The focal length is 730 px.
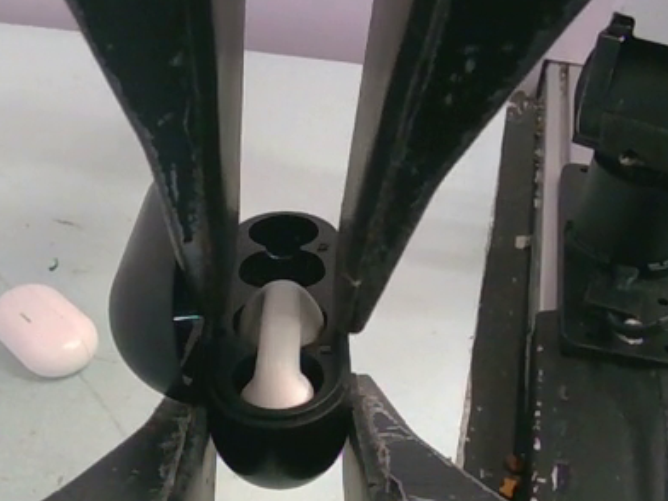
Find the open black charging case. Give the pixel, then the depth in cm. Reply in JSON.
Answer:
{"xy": [275, 467], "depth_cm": 11.5}

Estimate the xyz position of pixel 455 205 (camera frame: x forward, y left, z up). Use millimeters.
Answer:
(514, -83, 30)

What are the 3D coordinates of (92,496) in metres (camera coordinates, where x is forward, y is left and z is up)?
(0.082, 0.028, -0.028)

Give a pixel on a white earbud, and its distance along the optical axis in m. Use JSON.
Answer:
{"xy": [273, 350], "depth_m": 0.118}

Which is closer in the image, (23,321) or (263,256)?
(263,256)

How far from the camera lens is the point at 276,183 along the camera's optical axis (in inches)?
20.69

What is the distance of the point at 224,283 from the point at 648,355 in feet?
1.064

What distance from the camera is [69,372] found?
35.7 centimetres

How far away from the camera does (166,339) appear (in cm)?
11.2

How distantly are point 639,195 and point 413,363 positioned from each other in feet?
0.504

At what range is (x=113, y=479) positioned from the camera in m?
0.088

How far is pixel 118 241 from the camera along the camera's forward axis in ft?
1.511

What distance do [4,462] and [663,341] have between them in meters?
0.333

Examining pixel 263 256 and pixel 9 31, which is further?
pixel 9 31

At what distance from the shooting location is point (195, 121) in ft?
0.271

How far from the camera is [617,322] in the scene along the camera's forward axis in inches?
15.69

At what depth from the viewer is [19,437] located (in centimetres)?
33.0

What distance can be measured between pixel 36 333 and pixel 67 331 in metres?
0.015

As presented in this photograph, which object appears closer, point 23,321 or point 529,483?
point 529,483
